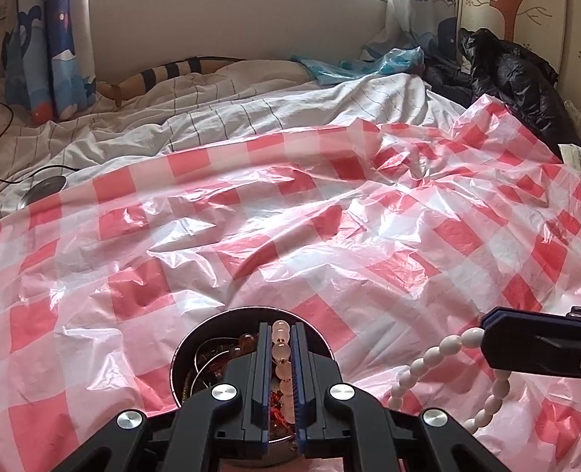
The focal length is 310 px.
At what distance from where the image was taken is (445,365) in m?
0.20

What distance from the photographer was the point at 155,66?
2.516 feet

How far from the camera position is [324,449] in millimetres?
65

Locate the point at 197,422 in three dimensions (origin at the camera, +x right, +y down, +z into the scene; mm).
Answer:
(-23, 46, 63)

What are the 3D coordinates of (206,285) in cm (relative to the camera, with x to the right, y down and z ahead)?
(-7.6, 4.5, 26.9)

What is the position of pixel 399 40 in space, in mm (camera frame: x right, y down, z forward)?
(466, -831, 1040)

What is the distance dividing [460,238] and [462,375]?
0.18 meters

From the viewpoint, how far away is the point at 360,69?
3.494 ft

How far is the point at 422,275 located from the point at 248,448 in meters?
0.24

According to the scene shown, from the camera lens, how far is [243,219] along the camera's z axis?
34.6 cm

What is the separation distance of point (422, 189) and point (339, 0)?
97.9 cm

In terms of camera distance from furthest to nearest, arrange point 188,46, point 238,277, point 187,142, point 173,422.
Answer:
1. point 188,46
2. point 187,142
3. point 238,277
4. point 173,422

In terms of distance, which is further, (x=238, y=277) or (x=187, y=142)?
(x=187, y=142)

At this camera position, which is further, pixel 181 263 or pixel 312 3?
pixel 312 3

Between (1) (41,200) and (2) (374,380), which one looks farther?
(1) (41,200)

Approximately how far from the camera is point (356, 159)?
491 millimetres

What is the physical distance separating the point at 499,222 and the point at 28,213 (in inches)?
26.39

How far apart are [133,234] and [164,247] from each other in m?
0.04

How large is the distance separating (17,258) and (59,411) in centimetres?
23.6

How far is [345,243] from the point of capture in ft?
1.07

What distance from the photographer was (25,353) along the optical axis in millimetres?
161

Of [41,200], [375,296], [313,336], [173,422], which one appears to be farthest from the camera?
[41,200]

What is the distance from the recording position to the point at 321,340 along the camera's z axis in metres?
0.18
